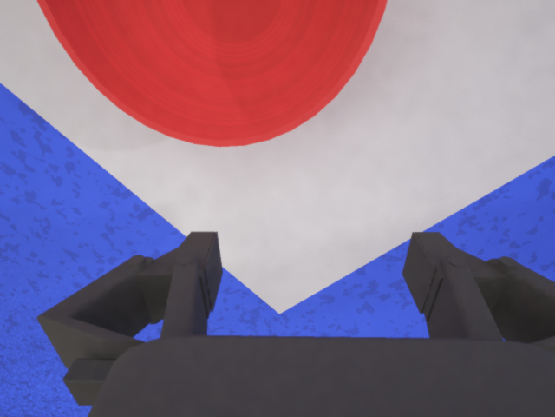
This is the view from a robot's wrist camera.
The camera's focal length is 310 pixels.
**How far from the camera would you say pixel column 9, row 308 is? (Unit: centimetres) Return JSON.**
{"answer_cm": 27.3}

**Let me check the distance from pixel column 336, row 208 to pixel column 372, row 240. (Unit: centimetres) Return JSON.**
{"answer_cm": 3.7}

**Nearer to camera: pixel column 304, row 300, or pixel column 199, row 223? Return JSON.**
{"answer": "pixel column 199, row 223"}

**Please tell me the depth of pixel column 369, row 5 as seen from the camera. (Unit: centimetres) Return JSON.**
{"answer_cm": 11.5}

**what depth is pixel column 111, row 137 at
(Unit: centimetres) Return JSON.**
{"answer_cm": 19.0}

**Estimate the camera's range to pixel column 372, row 240. (Unit: centimetres) Return JSON.**
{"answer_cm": 22.1}

